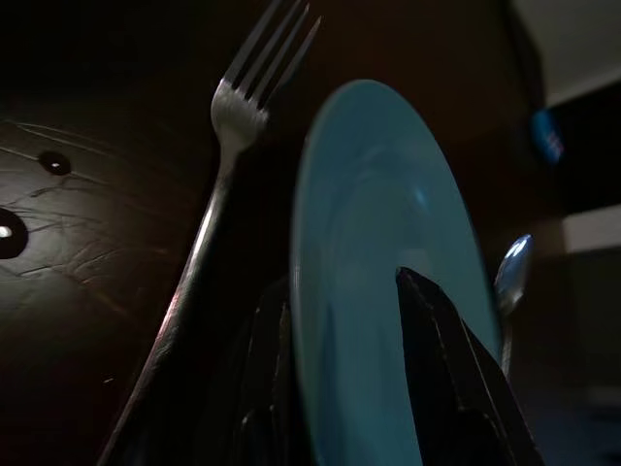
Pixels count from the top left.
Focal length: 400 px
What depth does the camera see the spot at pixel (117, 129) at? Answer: ~0.108 metres
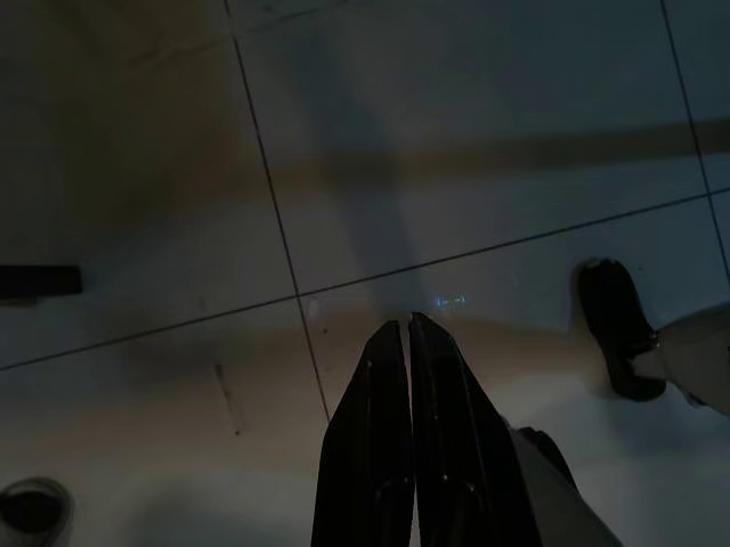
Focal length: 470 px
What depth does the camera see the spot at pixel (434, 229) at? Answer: ~0.639 metres
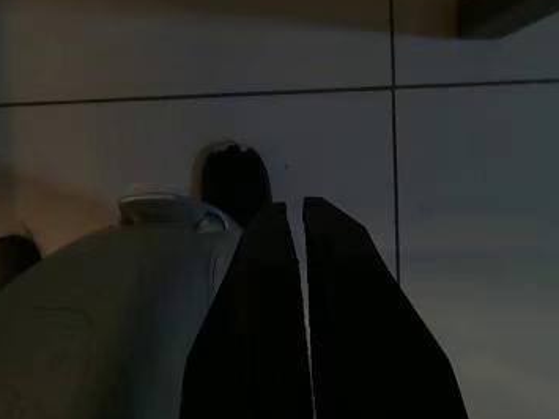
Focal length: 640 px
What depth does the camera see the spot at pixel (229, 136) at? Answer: ~0.653 metres
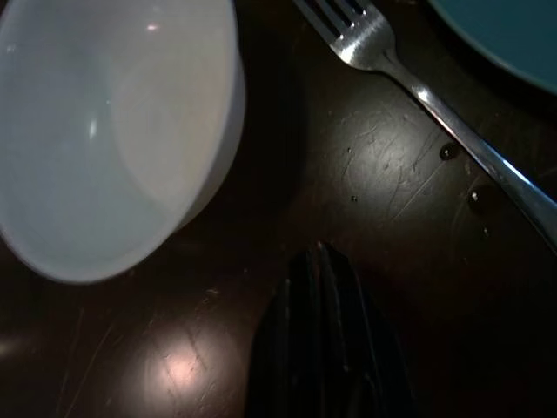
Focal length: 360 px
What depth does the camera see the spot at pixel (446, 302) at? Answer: ~0.115 metres
